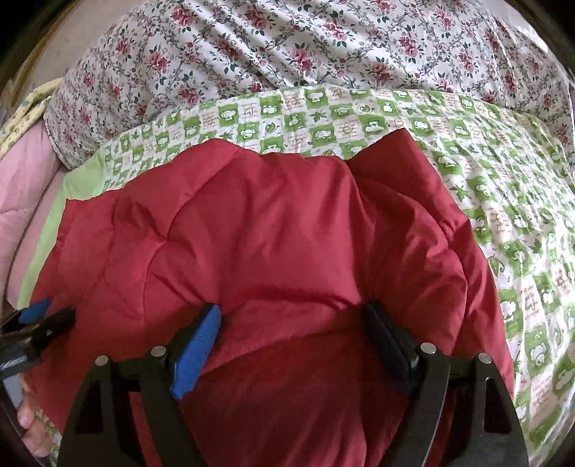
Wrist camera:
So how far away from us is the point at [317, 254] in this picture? 4.2 in
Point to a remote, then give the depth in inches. not visible
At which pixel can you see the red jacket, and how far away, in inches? [274, 230], 4.4 in
